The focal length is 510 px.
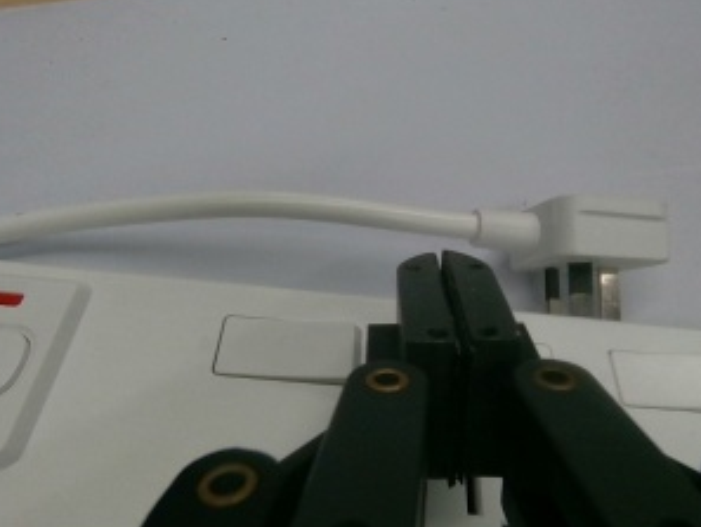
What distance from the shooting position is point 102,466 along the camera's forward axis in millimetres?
93

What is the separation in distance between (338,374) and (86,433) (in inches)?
1.86

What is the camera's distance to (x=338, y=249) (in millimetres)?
160

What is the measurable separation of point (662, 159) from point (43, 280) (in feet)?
0.709

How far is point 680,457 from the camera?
0.100m

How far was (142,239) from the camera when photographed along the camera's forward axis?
155mm

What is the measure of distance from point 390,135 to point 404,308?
119 mm

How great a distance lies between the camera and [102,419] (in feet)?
0.321

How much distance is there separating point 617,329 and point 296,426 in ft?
0.261

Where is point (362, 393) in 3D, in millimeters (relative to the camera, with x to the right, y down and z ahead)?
(2, 17, 68)

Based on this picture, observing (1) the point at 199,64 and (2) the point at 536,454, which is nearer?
(2) the point at 536,454

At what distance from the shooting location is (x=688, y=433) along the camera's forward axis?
0.106 m

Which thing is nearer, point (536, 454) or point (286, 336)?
point (536, 454)

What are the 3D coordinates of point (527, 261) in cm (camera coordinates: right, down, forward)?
(5.0, -0.1, 14.2)

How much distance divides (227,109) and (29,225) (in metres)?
0.079

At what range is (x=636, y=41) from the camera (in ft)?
0.840

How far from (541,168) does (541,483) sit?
0.150 meters

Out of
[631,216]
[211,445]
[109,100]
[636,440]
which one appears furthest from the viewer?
[109,100]

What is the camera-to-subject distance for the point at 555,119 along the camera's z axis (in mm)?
208

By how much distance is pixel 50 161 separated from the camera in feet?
0.554

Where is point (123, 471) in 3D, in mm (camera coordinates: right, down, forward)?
(-40, 37, 93)

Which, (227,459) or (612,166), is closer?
(227,459)

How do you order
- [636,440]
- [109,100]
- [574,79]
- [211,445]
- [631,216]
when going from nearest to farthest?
[636,440]
[211,445]
[631,216]
[109,100]
[574,79]
